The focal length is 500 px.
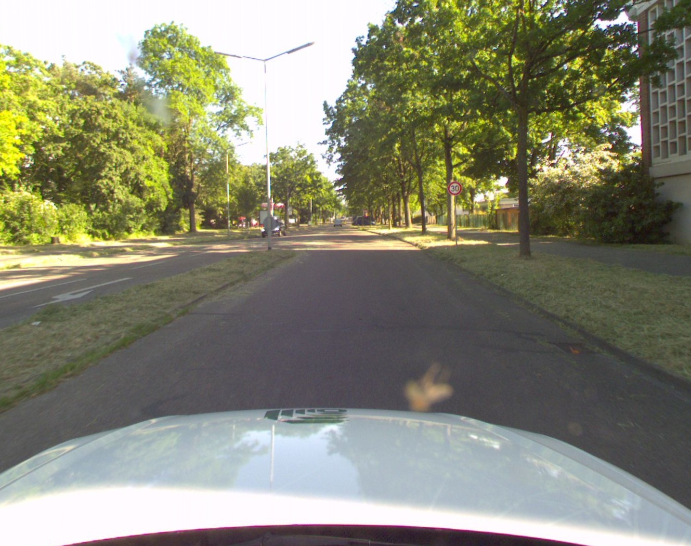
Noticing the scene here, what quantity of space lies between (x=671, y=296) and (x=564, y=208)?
22267mm

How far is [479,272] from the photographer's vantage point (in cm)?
1348

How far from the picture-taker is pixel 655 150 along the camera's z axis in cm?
2179

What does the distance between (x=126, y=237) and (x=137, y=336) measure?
4054 cm

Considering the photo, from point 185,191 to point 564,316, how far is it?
1991 inches

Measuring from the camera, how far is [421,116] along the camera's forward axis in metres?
24.3

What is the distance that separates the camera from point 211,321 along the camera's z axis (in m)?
7.56

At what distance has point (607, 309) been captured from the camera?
24.2 feet

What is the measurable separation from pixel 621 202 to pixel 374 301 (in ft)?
52.2

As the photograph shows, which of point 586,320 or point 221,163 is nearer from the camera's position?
point 586,320

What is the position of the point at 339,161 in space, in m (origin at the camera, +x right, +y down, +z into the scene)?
(-0.91, -11.50, 51.75)

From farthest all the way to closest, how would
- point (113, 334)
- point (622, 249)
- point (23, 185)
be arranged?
point (23, 185)
point (622, 249)
point (113, 334)

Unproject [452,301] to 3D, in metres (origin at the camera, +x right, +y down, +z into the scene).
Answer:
(1.90, 0.49, 9.62)

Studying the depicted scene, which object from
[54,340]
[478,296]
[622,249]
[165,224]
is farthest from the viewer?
[165,224]

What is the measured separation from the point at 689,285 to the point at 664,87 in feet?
52.5

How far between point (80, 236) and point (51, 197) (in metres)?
9.00

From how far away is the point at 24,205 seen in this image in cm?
3240

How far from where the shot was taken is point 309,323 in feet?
24.3

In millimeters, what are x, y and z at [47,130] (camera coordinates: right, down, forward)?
(-26054, -12138, 40488)

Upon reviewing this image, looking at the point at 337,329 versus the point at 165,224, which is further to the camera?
the point at 165,224

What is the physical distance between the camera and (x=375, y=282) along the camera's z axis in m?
12.2

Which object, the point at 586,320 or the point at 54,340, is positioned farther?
the point at 586,320

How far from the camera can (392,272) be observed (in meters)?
14.4
